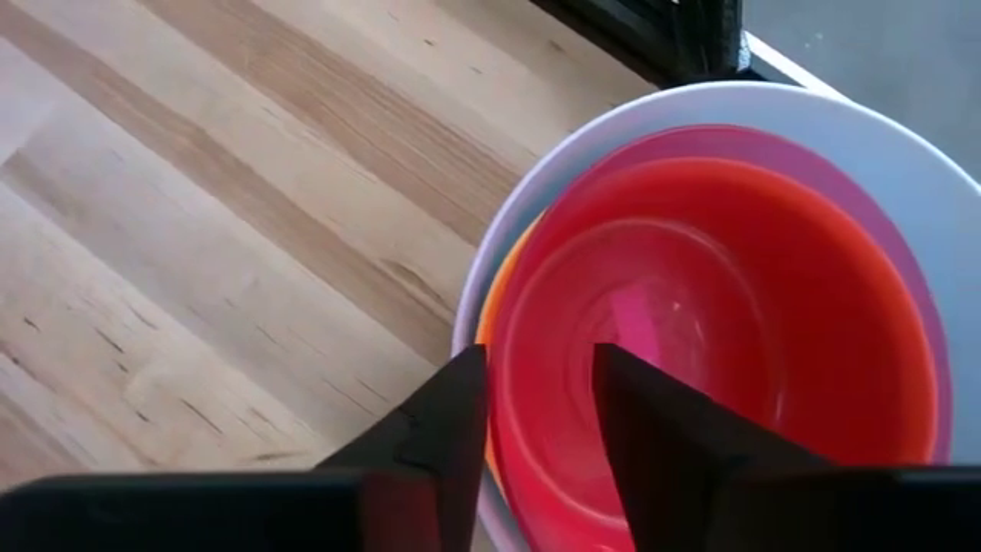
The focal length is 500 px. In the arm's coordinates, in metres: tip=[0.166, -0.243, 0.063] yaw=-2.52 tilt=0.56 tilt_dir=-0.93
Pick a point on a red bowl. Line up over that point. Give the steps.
Red bowl: at (693, 261)
Going straight down, the gripper lands at: (536, 367)
Error right in the picture ≈ 0.051 m
Error up in the picture ≈ 0.034 m
Picture right, in the arm's axes = (cos(yaw), sin(yaw)) = (cos(-2.52), sin(-2.52)) = (-0.813, -0.582)
Picture up, in the arm's axes = (-sin(yaw), cos(yaw)) = (0.582, -0.813)
Move = error right × picture right + error up × picture up = 0.051 × (-0.813, -0.582) + 0.034 × (0.582, -0.813) = (-0.022, -0.057) m
Goal = tip + move = (0.166, -0.243) + (-0.022, -0.057) = (0.144, -0.300) m
Length of the move = √((-0.022)² + (-0.057)²) = 0.061 m
Already lined up (within 0.02 m)? 0.061 ≥ 0.02, so no
